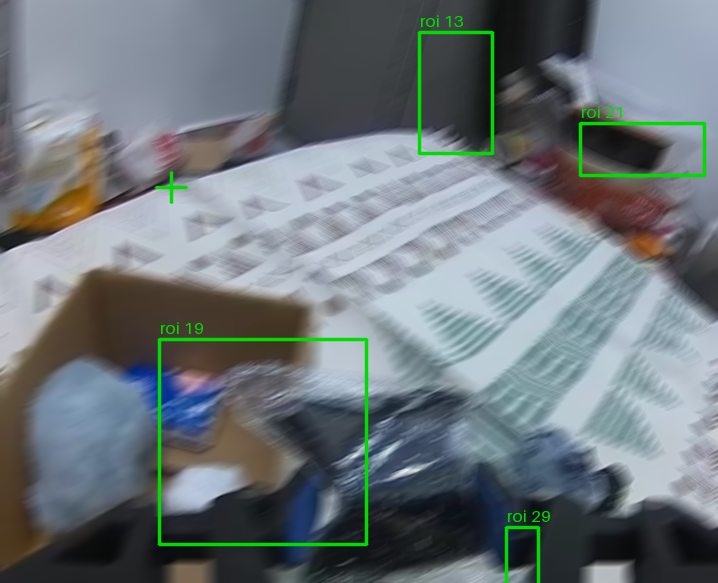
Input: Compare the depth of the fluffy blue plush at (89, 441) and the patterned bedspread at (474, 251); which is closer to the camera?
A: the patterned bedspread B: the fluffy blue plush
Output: B
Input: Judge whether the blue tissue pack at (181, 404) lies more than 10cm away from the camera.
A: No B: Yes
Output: B
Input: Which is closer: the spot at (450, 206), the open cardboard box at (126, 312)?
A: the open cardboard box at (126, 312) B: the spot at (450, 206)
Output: A
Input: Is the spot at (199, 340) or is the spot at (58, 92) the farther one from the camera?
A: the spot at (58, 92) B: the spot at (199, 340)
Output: A
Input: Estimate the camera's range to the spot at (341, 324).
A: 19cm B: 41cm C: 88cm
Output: B
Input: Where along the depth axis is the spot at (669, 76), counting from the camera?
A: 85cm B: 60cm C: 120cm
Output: A
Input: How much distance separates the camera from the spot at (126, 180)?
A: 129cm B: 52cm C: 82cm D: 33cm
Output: A
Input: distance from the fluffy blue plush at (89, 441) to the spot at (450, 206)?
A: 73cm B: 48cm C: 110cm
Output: B
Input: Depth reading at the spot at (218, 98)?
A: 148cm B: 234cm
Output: A
